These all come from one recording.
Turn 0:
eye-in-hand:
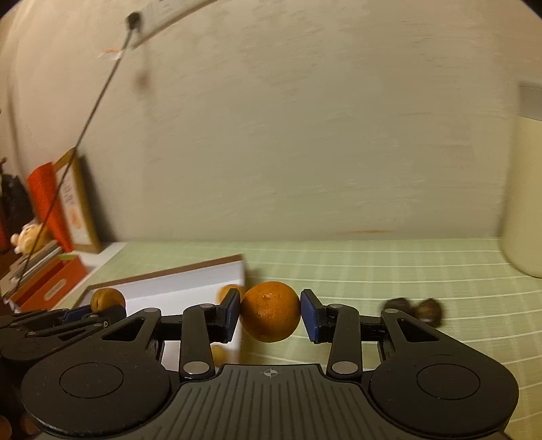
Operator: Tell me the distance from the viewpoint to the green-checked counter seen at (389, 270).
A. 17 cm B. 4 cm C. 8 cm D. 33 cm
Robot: D
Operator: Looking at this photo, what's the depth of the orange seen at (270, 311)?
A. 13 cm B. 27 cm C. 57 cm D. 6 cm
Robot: A
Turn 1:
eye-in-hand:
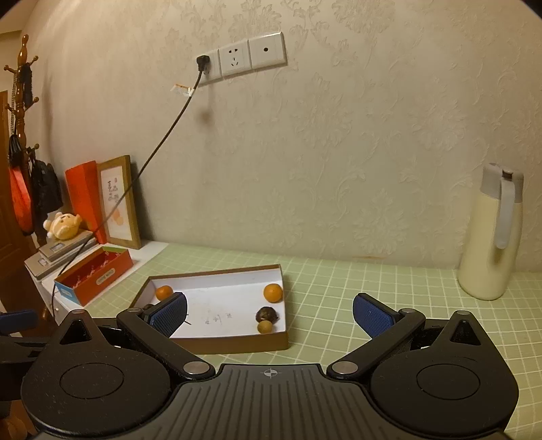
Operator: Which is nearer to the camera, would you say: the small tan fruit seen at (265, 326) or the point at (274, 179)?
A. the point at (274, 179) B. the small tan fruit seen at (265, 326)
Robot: B
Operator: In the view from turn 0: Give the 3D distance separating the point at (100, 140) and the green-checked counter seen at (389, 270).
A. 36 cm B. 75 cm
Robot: B
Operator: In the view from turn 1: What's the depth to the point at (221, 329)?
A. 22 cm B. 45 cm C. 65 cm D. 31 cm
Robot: B
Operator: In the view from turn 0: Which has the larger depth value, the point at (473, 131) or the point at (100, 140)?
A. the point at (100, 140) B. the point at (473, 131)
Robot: A
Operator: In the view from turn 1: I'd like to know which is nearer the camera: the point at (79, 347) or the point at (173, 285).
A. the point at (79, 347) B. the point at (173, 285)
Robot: A
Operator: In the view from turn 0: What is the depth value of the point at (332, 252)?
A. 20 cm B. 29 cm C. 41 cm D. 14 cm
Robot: C
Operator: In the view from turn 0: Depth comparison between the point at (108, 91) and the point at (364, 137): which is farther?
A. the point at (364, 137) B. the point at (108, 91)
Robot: B
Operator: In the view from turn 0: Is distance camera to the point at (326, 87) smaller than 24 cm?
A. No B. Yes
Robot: A
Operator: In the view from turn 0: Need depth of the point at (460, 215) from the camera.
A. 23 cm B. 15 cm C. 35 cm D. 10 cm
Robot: C
